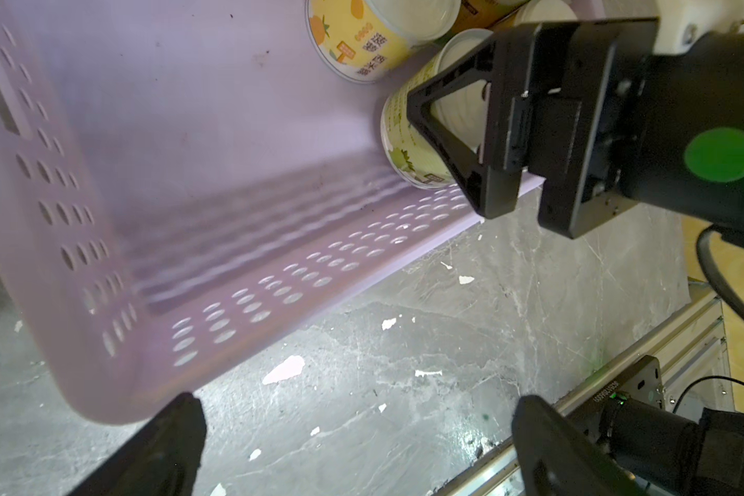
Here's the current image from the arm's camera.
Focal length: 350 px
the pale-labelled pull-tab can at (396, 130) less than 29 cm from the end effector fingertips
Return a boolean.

True

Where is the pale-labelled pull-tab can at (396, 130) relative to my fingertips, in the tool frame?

2.8 cm to the right, then 3.4 cm up, then 15.9 cm forward

